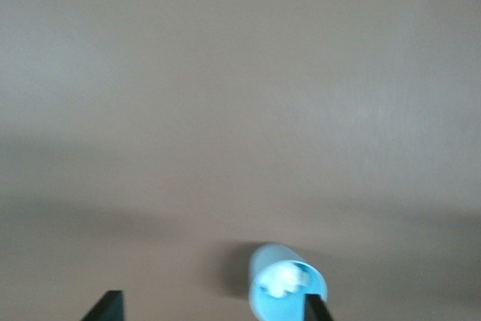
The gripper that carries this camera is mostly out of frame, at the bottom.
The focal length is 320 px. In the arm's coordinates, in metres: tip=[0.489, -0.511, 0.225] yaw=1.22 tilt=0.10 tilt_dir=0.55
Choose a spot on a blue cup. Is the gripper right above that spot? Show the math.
Blue cup: pixel (282, 277)
Spot straight below the gripper: (210, 214)
Gap right in the picture ≈ 0.078 m
Gap up in the picture ≈ -0.064 m
Picture right, in the arm's axes = (cos(yaw), sin(yaw)) = (cos(1.22), sin(1.22)) = (0.344, 0.939)
Picture up, in the arm's axes = (-sin(yaw), cos(yaw)) = (-0.939, 0.344)
Move = gap right × picture right + gap up × picture up = 0.078 × (0.344, 0.939) + (-0.064) × (-0.939, 0.344) = (0.087, 0.051) m
New position = tip + move = (0.489, -0.511) + (0.087, 0.051) = (0.576, -0.460) m
Distance to move = √(0.087² + 0.051²) = 0.101 m
Lined up (within 0.02 m)? 0.101 ≥ 0.02, so no
